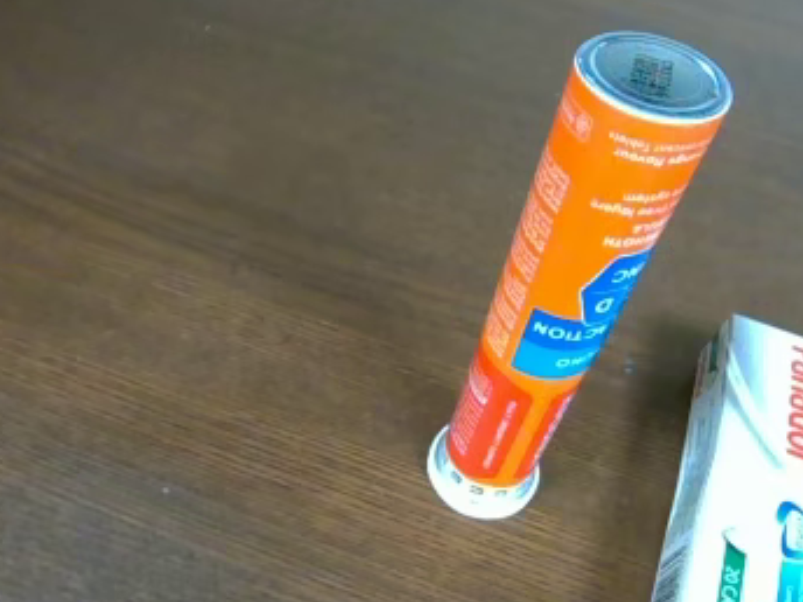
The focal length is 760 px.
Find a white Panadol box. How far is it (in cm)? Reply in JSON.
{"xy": [773, 533], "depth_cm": 20.6}
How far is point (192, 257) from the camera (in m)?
0.282
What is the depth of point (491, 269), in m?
0.295
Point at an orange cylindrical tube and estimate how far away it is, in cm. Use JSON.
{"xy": [647, 94], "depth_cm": 13.0}
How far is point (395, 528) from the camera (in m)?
0.226
